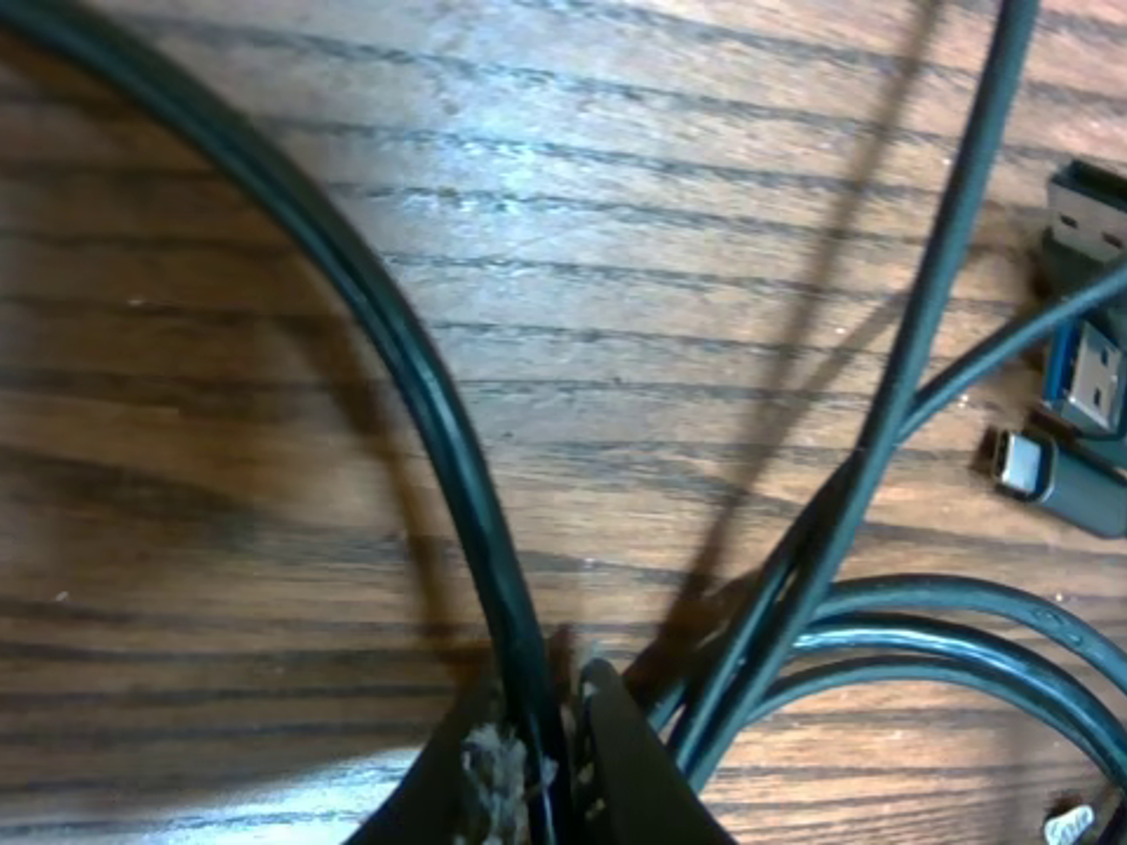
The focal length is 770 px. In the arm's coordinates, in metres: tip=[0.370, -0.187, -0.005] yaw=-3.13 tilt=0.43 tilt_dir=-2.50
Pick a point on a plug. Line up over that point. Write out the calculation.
Plug: pixel (1109, 212)
Where the gripper would land: (548, 694)
Error right in the picture ≈ 0.074 m
Error up in the picture ≈ 0.060 m
Picture right, in the arm's axes = (cos(yaw), sin(yaw)) = (cos(-3.13), sin(-3.13)) = (-1.000, -0.012)
Picture up, in the arm's axes = (-sin(yaw), cos(yaw)) = (0.012, -1.000)
Move = error right × picture right + error up × picture up = 0.074 × (-1.000, -0.012) + 0.060 × (0.012, -1.000) = (-0.073, -0.061) m
Goal = tip + move = (0.370, -0.187) + (-0.073, -0.061) = (0.297, -0.248) m
Length of the move = √((-0.073)² + (-0.061)²) = 0.095 m
Already lined up (within 0.02 m)? 0.095 ≥ 0.02, so no
